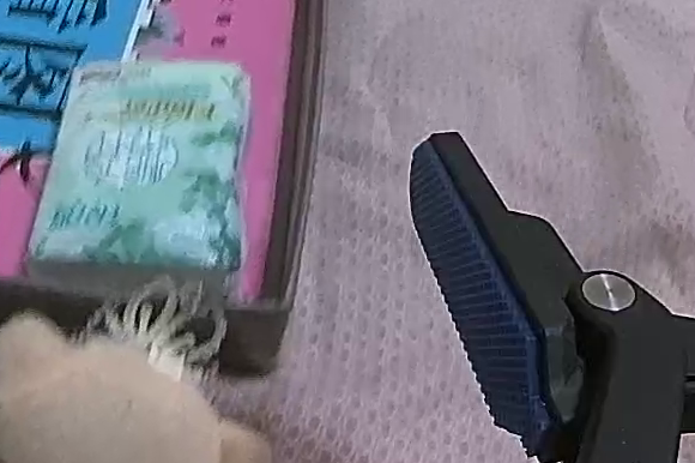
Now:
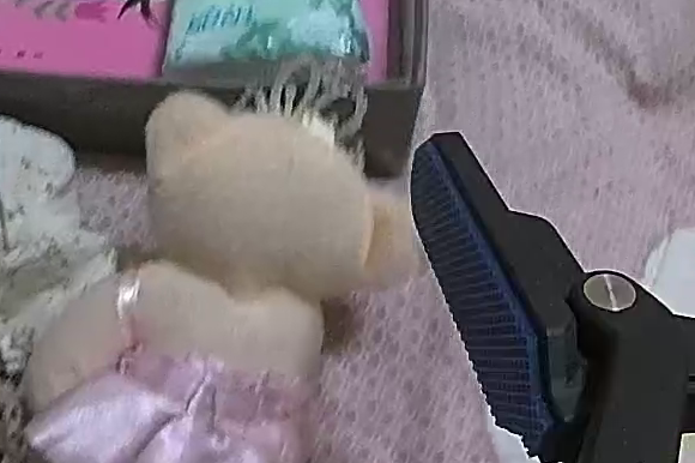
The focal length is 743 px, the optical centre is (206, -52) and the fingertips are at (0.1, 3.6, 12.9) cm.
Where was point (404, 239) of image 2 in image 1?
[253, 462]
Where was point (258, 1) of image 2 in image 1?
[126, 198]
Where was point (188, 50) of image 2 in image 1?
[49, 247]
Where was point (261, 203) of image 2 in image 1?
[98, 439]
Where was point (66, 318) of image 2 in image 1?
out of view
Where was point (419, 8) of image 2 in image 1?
[301, 209]
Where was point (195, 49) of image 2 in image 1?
[56, 247]
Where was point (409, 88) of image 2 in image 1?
[275, 308]
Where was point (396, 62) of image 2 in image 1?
[271, 270]
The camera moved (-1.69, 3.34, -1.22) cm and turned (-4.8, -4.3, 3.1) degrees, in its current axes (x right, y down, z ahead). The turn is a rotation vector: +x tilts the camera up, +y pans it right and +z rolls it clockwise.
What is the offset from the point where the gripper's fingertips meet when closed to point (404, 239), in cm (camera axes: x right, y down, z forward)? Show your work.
Same point in image 1: (253, 462)
Lens distortion: too large to triangulate
Estimated depth: about 14.8 cm
Right of the camera: about 4.3 cm
Down from the camera: about 6.3 cm
From the fingertips = (right, down, depth) - fingertips = (4.3, 6.3, 14.8) - (0.1, 3.6, 12.9) = (4.2, 2.7, 1.9) cm
Is that point where the fingertips would close? no
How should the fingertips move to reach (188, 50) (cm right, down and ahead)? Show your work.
Same point in image 1: (49, 247)
Lens distortion: too large to triangulate
Estimated depth: about 18.6 cm
Right of the camera = (x - centre x) * depth / focal length = (188 - 206) * 18.6 / 743 = -0.5 cm
Down from the camera = (y - centre y) * depth / focal length = (50 - (-52)) * 18.6 / 743 = 2.6 cm
From the fingertips = (right, down, depth) - fingertips = (-0.5, 2.6, 18.6) - (0.1, 3.6, 12.9) = (-0.6, -1.0, 5.7) cm
Is that point where the fingertips would close? no
